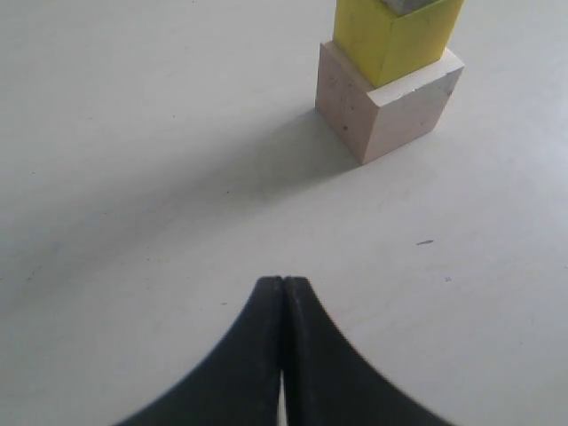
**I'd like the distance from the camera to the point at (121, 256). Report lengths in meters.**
0.34

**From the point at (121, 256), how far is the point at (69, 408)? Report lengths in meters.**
0.11

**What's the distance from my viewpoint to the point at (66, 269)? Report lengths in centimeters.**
34

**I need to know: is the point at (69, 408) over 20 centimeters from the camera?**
Yes

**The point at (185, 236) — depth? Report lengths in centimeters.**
35

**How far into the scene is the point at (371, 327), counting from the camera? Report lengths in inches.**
12

